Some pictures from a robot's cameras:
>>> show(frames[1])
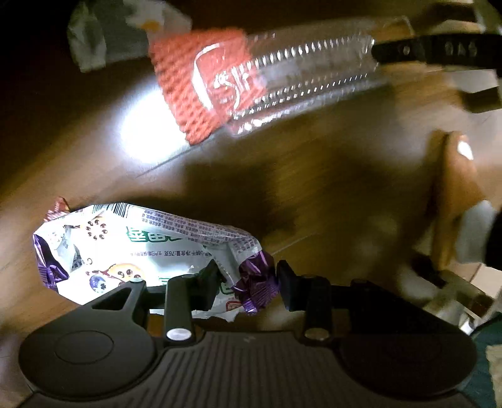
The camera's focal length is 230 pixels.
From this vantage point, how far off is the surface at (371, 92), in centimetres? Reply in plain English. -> Roughly 22.5 centimeters from the viewpoint.
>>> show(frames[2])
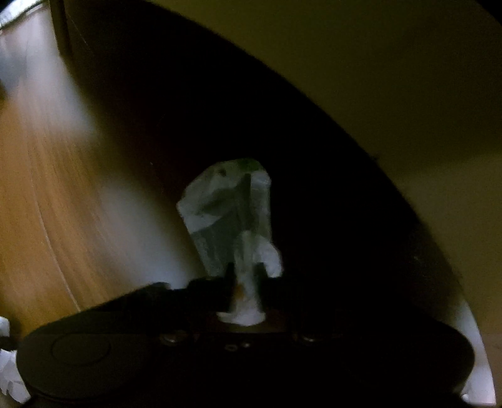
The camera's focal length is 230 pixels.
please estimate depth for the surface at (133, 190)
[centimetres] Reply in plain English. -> It's roughly 21.0 centimeters from the lens.
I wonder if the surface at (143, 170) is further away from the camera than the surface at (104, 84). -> No
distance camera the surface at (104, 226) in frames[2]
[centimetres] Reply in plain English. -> Somewhere near 19.1 centimeters.
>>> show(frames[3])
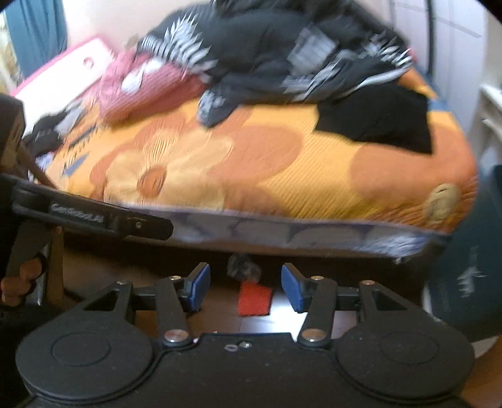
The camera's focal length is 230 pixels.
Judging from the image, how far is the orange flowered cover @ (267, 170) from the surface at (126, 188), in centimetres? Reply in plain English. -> About 30.2 centimeters apart.
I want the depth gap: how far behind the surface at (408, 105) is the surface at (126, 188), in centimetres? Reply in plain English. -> 14.7 centimeters more distance.
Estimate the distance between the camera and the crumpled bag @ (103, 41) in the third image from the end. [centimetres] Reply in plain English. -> Depth: 13.0 centimeters.
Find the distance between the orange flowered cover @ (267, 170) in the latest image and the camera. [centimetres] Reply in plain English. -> Close to 36.3 centimeters.
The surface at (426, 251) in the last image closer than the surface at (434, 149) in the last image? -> No
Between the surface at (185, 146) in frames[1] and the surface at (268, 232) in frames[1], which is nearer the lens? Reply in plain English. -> The surface at (185, 146) in frames[1] is the nearer one.
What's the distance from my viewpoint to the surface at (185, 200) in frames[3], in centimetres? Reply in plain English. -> Around 40.6 centimeters.
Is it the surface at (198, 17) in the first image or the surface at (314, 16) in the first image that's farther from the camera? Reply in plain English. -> The surface at (314, 16) in the first image, it's more distant.
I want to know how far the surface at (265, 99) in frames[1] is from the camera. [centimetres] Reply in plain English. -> Roughly 19.6 centimeters from the viewpoint.
